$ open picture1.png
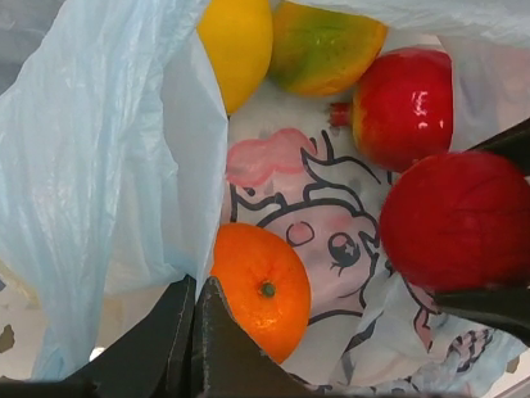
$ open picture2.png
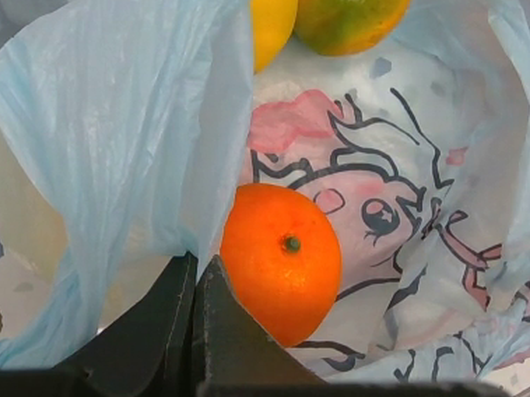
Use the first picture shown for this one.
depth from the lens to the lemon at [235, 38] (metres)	0.24
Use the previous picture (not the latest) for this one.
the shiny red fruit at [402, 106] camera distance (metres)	0.28
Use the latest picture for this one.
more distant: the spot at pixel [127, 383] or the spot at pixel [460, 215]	spot at pixel [460, 215]
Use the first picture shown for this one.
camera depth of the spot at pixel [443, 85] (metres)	0.28
